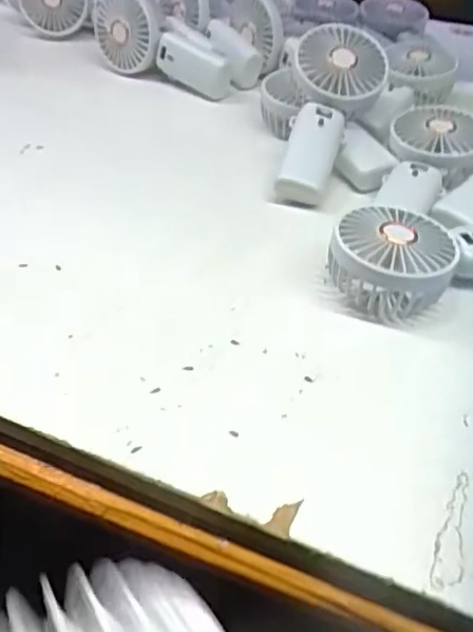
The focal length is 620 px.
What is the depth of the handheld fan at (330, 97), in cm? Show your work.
Edges: (342, 23), (316, 206)
Real size ≈ 17.4 cm
Size in pixels = √((342 - 316)² + (206 - 23)²) = 185 px
Depth = focal length × real size / size in pixels = 620 × 17.4 / 185 = 58.3 cm
